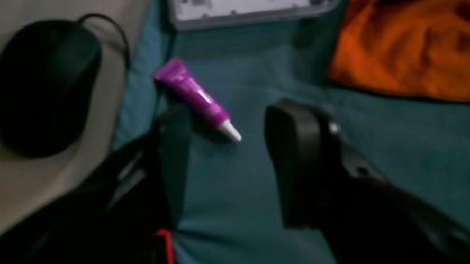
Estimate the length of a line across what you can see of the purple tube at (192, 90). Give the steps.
True size ≈ 7.1 cm
Endpoints: (163, 66), (233, 125)
Size in pixels = sqrt((233 - 163)^2 + (125 - 66)^2) = 92 px
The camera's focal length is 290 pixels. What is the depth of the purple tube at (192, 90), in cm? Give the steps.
Depth = focal length * true size / size in pixels = 290 * 7.1 / 92 = 22.4 cm
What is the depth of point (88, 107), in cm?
21.7
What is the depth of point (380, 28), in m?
0.245
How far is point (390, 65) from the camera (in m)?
0.242
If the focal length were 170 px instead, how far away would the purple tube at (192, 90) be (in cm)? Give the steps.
Depth = focal length * true size / size in pixels = 170 * 7.1 / 92 = 13.1 cm
